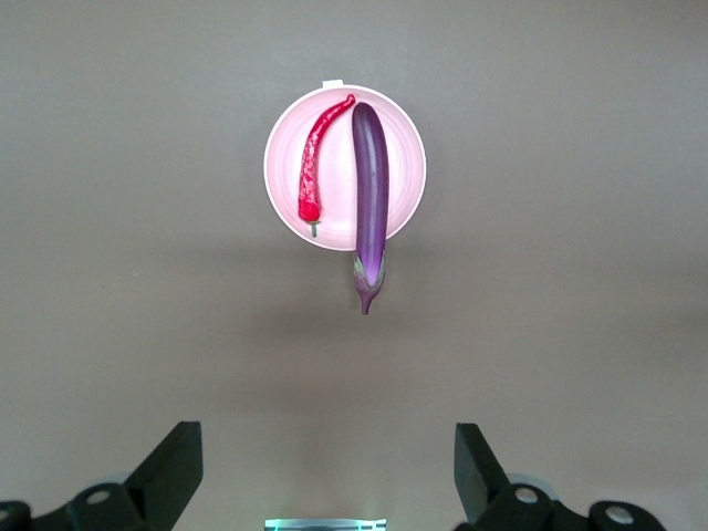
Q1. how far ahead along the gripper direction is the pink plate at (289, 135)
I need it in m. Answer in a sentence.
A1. Only counting the approach direction, the pink plate at (289, 135) is forward of the fingertip plane by 0.375 meters.

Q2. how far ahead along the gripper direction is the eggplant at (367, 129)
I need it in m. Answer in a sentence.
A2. Only counting the approach direction, the eggplant at (367, 129) is forward of the fingertip plane by 0.347 meters.

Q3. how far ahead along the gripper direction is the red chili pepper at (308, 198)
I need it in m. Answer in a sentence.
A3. Only counting the approach direction, the red chili pepper at (308, 198) is forward of the fingertip plane by 0.378 meters.

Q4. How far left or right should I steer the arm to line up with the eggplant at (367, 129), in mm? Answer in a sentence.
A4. I need to move sideways to line up with the eggplant at (367, 129), and the move is 22 millimeters right.

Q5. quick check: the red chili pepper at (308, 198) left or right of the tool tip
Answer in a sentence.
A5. To center on the red chili pepper at (308, 198), the arm must translate left.

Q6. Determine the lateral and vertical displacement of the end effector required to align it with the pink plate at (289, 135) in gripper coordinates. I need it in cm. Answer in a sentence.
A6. Aligning the claw with the pink plate at (289, 135) in the gripper's frame takes 7.3 centimeters left and 19.4 centimeters up.

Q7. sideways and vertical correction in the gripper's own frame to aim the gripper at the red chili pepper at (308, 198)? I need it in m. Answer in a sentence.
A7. Aligning the claw with the red chili pepper at (308, 198) in the gripper frame takes 0.051 meters left and 0.118 meters up.

